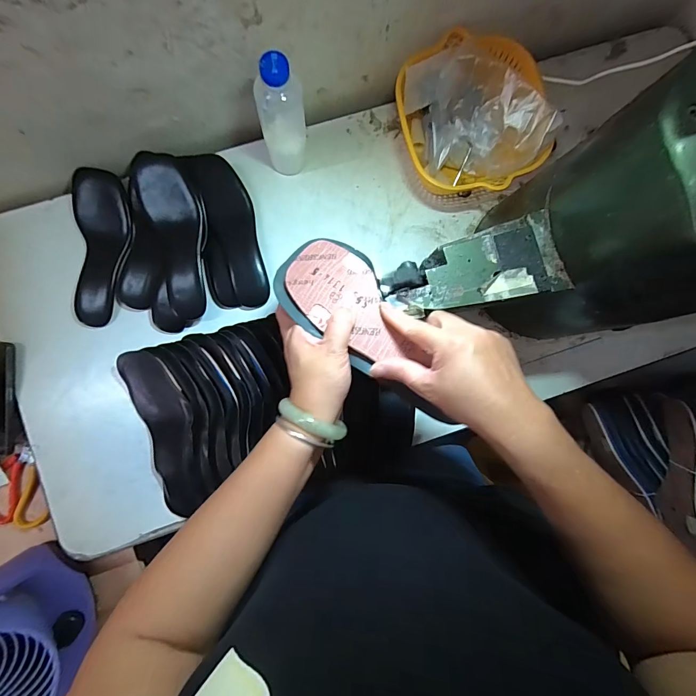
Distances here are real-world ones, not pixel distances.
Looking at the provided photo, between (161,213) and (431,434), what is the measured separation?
493mm

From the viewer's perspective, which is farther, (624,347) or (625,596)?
(624,347)

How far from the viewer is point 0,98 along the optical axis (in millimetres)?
383

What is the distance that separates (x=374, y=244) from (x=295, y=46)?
0.855 ft

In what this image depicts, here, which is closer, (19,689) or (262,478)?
(262,478)

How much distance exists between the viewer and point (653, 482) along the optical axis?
532mm

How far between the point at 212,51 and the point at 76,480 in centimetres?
59.6

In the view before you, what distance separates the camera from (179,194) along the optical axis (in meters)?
0.480

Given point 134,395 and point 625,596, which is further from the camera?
point 134,395

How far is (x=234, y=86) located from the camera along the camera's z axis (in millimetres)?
452

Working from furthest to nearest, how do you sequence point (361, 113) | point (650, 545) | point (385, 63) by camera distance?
point (361, 113), point (385, 63), point (650, 545)

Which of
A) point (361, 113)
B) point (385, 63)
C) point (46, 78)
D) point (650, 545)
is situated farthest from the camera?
point (361, 113)

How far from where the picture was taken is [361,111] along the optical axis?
0.554 metres

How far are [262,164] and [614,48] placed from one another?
1.967 ft

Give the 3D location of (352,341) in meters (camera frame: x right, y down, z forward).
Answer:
(0.004, -0.006, 0.333)

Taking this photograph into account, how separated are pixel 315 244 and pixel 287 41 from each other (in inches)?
10.26

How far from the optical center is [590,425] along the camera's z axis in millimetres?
614

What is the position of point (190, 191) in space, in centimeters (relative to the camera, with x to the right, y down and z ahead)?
(-21.7, -21.5, 48.3)

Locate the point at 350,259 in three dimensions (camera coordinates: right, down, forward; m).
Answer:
(0.002, -0.092, 0.362)

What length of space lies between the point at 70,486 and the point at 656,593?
2.218ft

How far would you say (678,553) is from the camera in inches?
10.03

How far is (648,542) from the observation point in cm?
25.8

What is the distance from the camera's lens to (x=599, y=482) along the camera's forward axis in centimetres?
26.1
